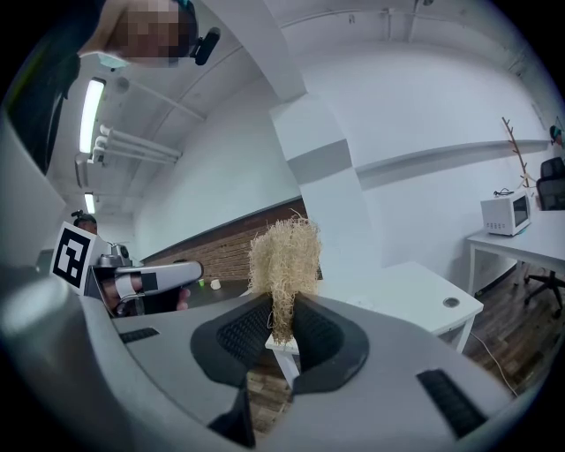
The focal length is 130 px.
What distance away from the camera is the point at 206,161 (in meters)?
1.380

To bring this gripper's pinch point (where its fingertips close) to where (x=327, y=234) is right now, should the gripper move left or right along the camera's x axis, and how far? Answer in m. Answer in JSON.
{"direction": "right", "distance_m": 0.306}

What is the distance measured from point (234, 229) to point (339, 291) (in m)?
1.169

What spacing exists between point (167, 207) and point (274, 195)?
6.393 feet

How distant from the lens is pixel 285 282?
0.330ft

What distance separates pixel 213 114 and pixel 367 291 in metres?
2.452

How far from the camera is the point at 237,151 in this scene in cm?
120.7

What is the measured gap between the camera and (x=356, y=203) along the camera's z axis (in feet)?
2.592

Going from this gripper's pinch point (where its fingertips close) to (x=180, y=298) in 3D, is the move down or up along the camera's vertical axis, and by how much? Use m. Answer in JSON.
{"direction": "down", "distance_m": 0.045}

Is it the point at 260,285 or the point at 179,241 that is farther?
the point at 179,241

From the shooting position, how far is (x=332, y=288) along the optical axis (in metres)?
0.709

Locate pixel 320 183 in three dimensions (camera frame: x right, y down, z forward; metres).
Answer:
(0.252, -0.300, 0.878)

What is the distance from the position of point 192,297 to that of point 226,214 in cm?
89.7

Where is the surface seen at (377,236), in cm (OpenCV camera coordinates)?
(71.3, 7.2, 89.1)

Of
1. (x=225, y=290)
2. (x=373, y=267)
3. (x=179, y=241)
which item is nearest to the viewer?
(x=373, y=267)

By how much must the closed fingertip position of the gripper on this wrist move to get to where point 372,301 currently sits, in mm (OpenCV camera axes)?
(393, 270, 361)

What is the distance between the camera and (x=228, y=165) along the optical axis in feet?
4.094

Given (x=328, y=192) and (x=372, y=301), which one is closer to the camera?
(x=372, y=301)

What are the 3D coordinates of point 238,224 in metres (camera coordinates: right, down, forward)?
(-0.474, -0.021, 1.375)

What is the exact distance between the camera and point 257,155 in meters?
1.121

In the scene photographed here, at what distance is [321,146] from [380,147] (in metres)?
0.451

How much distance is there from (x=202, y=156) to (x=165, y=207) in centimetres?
116.3

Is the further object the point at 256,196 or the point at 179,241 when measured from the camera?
the point at 179,241

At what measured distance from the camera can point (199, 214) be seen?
4.671 ft

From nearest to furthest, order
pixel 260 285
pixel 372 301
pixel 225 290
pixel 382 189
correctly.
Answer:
pixel 260 285, pixel 372 301, pixel 382 189, pixel 225 290

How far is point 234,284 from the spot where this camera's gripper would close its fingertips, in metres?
1.365

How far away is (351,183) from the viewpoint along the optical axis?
0.794m
